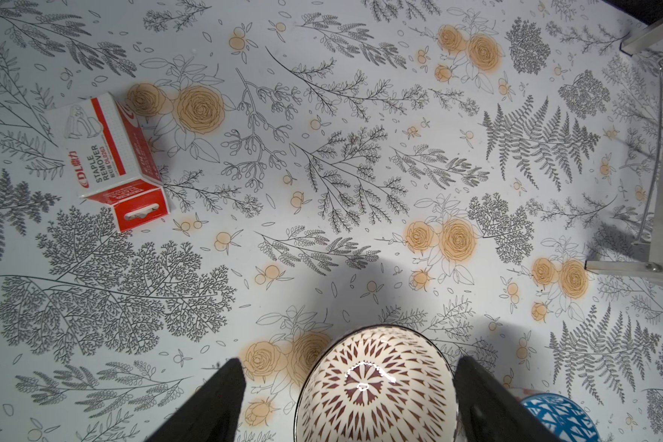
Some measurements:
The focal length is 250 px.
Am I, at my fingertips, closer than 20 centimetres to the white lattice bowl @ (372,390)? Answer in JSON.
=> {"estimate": true}
